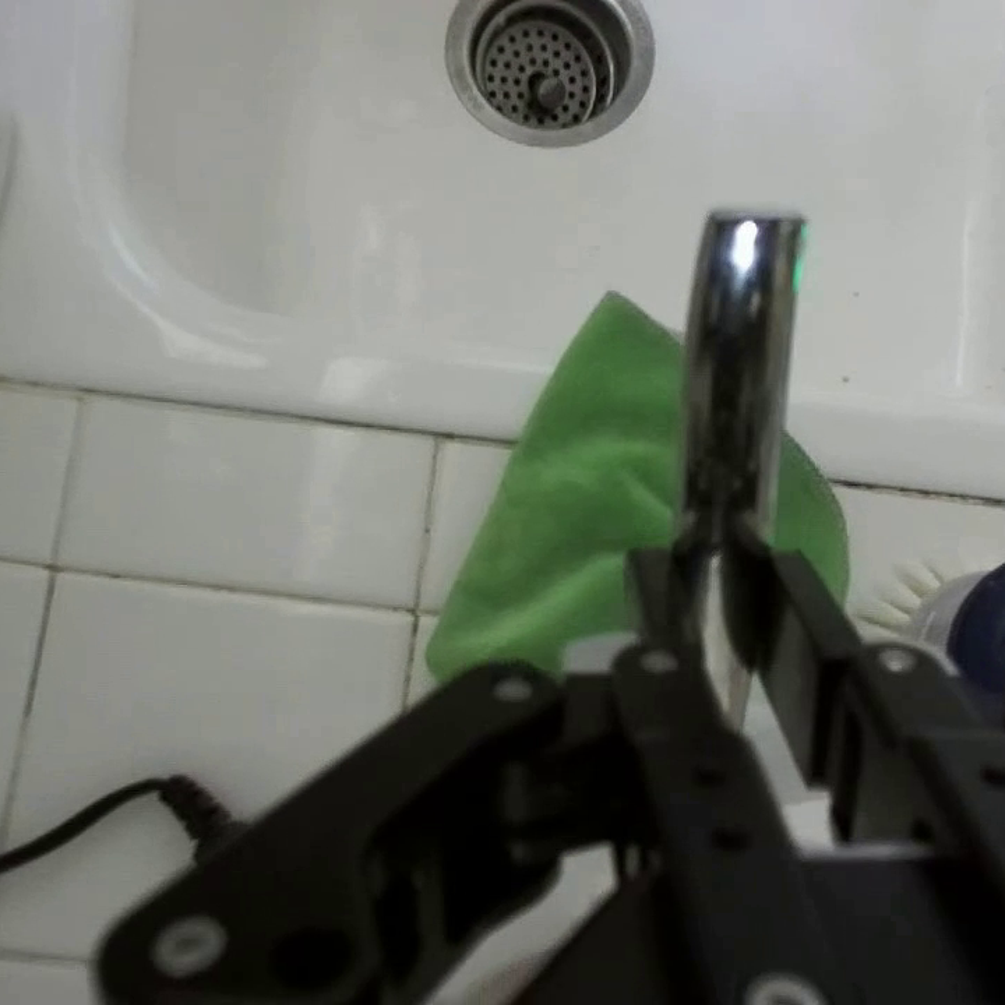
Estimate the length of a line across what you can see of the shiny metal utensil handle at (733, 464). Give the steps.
Physical size ≈ 1.6 cm
Opposite edges: (683, 459), (776, 470)
Size in pixels = sqrt((776 - 683)^2 + (470 - 459)^2) = 94 px
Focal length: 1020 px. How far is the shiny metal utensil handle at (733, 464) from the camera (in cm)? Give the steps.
Depth = focal length * physical size / size in pixels = 1020 * 1.6 / 94 = 17.4 cm
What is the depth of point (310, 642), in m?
0.313
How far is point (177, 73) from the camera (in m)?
0.411
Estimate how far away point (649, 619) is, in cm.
14.4
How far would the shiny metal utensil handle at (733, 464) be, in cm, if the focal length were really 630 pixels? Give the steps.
Depth = focal length * physical size / size in pixels = 630 * 1.6 / 94 = 10.7 cm
